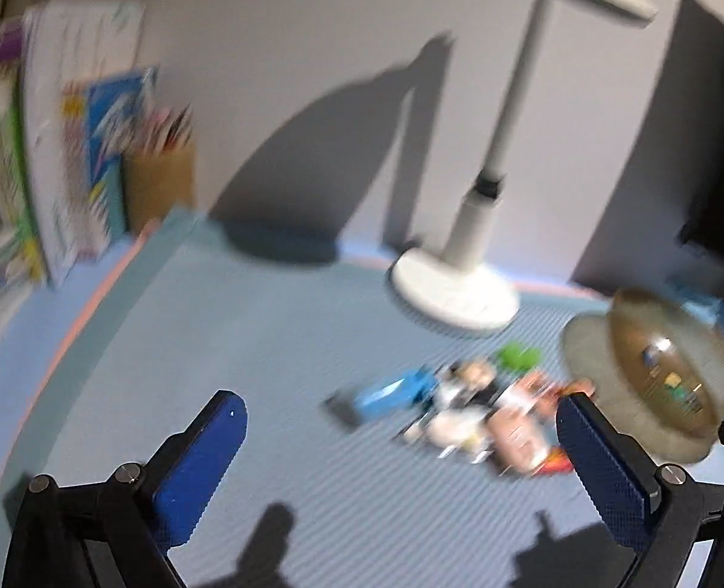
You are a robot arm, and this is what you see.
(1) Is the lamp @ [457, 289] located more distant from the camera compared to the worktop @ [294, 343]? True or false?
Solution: True.
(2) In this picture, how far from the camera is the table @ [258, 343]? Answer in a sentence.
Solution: The camera's distance to the table @ [258, 343] comes out to 30.9 centimeters.
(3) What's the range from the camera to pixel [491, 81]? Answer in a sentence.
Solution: From the viewpoint of this photo, pixel [491, 81] is 37.2 centimeters away.
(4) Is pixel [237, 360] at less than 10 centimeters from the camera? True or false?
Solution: False.
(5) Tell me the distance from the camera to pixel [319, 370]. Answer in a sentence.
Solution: Judging by eye, pixel [319, 370] is 30.1 centimeters from the camera.
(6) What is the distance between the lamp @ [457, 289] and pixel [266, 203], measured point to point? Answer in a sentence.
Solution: The Euclidean distance from the lamp @ [457, 289] to pixel [266, 203] measures 27.0 centimeters.
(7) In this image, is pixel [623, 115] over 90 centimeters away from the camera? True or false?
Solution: False.
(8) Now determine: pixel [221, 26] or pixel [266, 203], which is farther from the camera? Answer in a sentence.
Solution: Comparing pixel [266, 203] and pixel [221, 26], the more distant object is pixel [266, 203].
